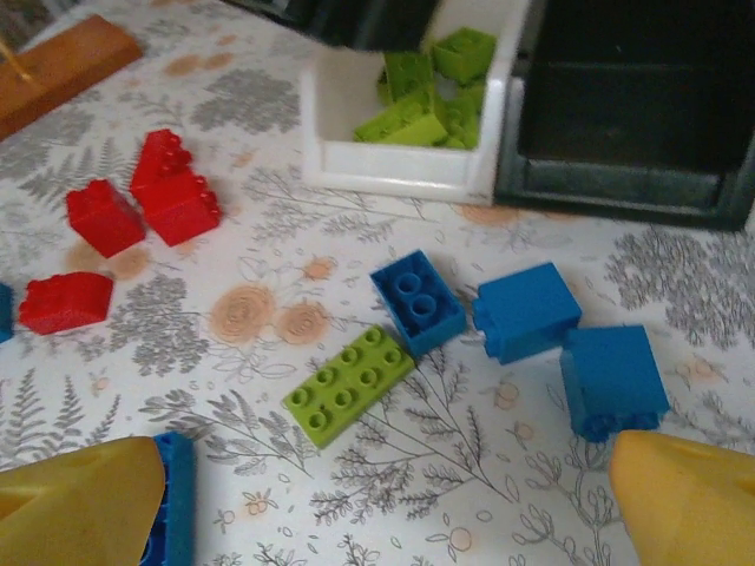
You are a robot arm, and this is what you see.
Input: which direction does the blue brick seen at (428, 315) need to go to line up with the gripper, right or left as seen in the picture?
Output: left
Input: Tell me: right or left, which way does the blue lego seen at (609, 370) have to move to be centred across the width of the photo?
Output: left
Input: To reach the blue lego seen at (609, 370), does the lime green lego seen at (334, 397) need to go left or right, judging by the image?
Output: right
